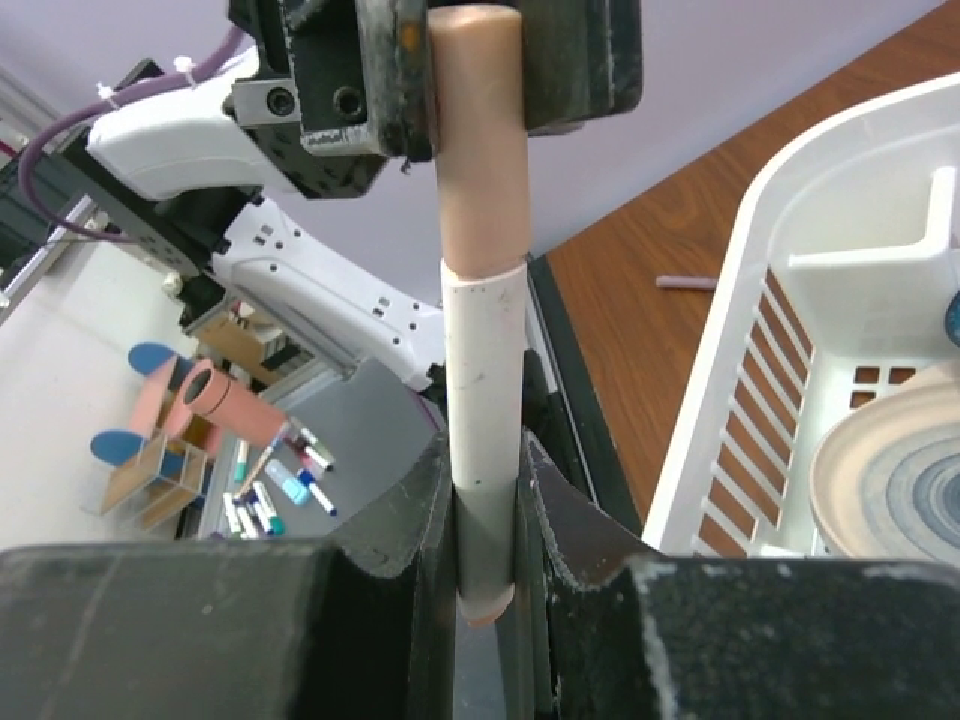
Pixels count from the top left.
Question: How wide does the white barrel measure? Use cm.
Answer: 1.2 centimeters, roughly.

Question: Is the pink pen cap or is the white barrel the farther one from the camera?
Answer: The white barrel, it's more distant.

